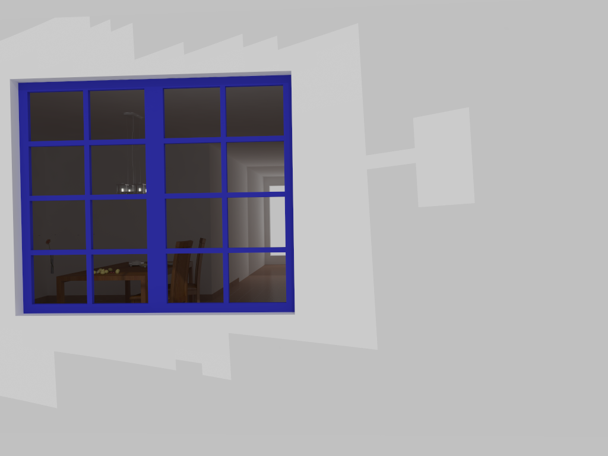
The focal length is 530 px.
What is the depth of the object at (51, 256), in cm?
554.7
